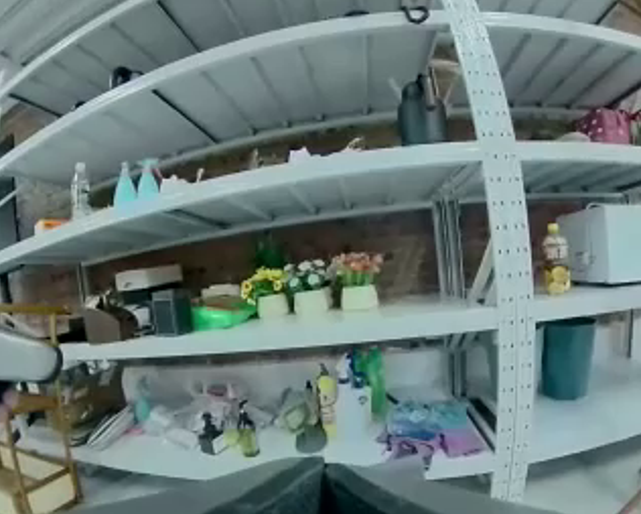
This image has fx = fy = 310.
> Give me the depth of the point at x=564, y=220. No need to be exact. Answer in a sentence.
The camera is 96cm from the point at x=564, y=220.
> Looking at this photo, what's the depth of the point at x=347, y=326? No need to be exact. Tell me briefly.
Maybe 75cm.
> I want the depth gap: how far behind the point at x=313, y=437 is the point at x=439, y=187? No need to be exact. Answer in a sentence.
It's 22cm deeper.
